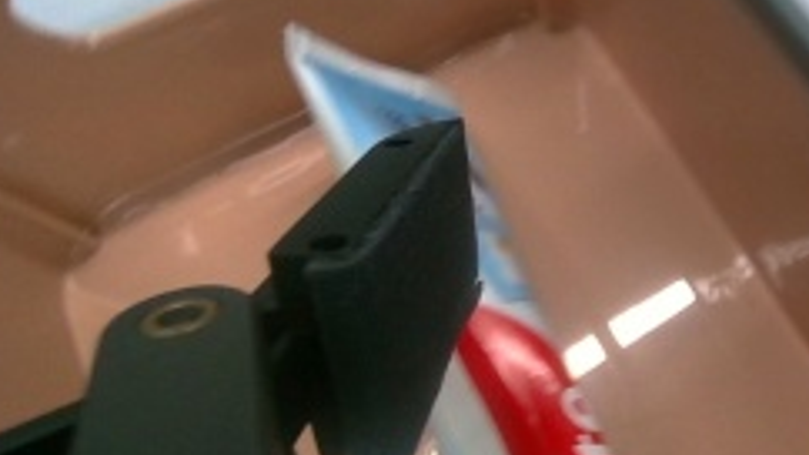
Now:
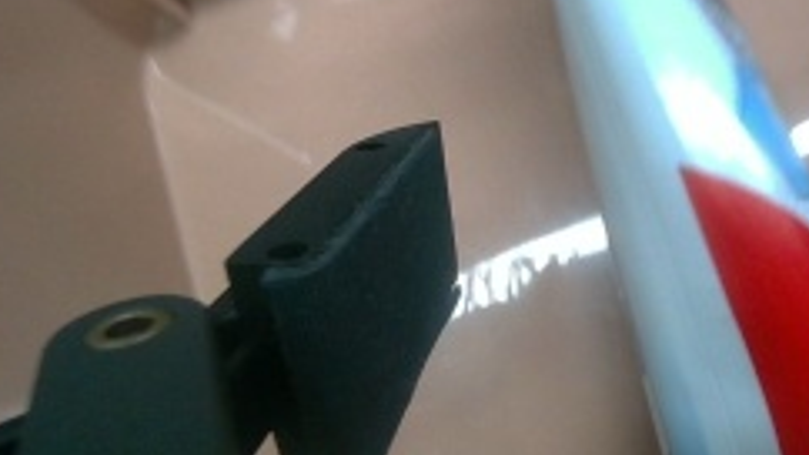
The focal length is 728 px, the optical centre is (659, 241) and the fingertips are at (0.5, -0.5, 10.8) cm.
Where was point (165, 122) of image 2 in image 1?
[80, 321]
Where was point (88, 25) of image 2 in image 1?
[19, 261]
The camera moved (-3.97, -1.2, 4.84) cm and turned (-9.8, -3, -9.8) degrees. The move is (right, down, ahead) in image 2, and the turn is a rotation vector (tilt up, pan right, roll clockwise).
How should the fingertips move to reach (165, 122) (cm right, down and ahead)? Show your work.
In image 1: (80, 321)
Lens distortion: small, but the point shifts too little to triangulate reliably
Estimated depth ≈ 15.1 cm
Right of the camera = (x - centre x) × depth / focal length = (165 - 659) × 15.1 / 728 = -10.2 cm
Down from the camera = (y - centre y) × depth / focal length = (122 - 241) × 15.1 / 728 = -2.5 cm
Offset = (right, down, depth) - fingertips = (-10.2, -2.5, 15.1) - (0.5, -0.5, 10.8) = (-10.7, -2.0, 4.3) cm
Between the fingers? no
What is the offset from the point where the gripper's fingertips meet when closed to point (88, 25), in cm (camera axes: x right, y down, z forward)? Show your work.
In image 1: (19, 261)
Lens distortion: small
Without the rotation = (19, 261) rotated by (9.8, 3, 9.8) degrees = (87, 34)
Shift in y = 34 - 25 = 9 px, too small to triangulate
Estimated depth ≈ 14.3 cm
Right of the camera = (x - centre x) × depth / focal length = (88 - 659) × 14.3 / 728 = -11.2 cm
Down from the camera = (y - centre y) × depth / focal length = (25 - 241) × 14.3 / 728 = -4.2 cm
Offset = (right, down, depth) - fingertips = (-11.2, -4.2, 14.3) - (0.5, -0.5, 10.8) = (-11.7, -3.7, 3.5) cm
Between the fingers? no
